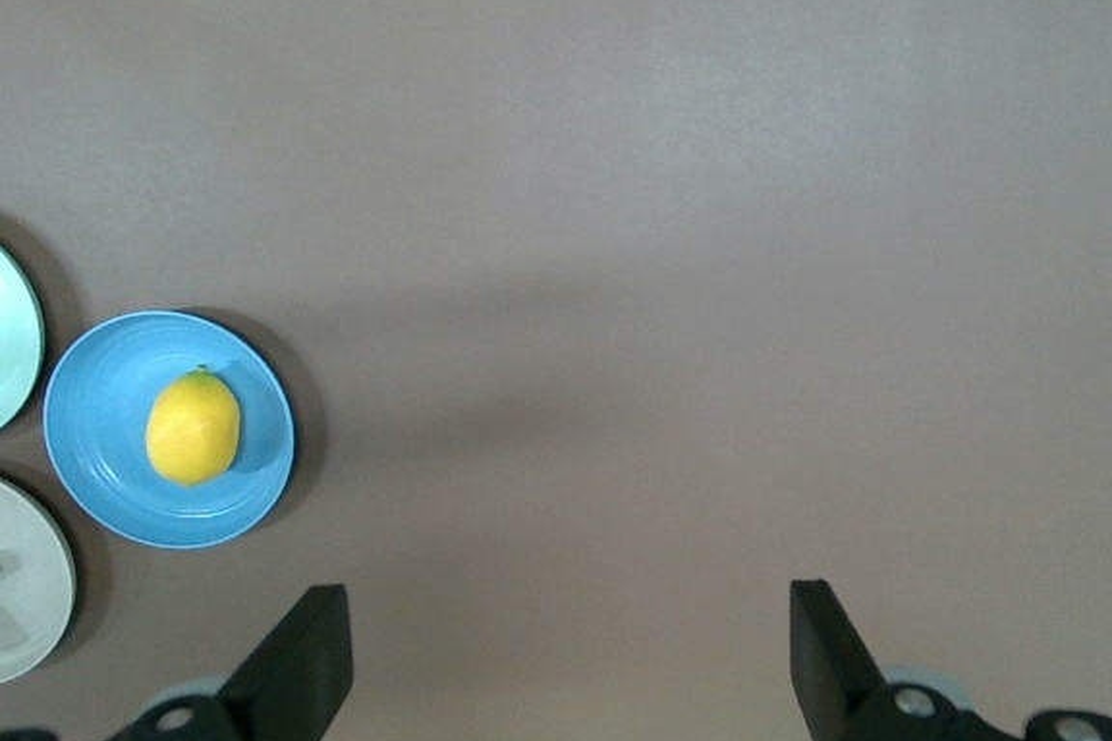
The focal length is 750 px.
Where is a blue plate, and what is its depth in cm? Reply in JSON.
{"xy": [105, 384], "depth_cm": 60.4}
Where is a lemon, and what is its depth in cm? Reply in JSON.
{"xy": [195, 417], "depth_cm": 56.0}
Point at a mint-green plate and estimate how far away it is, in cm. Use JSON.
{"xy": [20, 305], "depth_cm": 58.7}
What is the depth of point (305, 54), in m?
0.565
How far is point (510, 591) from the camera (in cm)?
64.2
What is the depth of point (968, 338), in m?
0.600
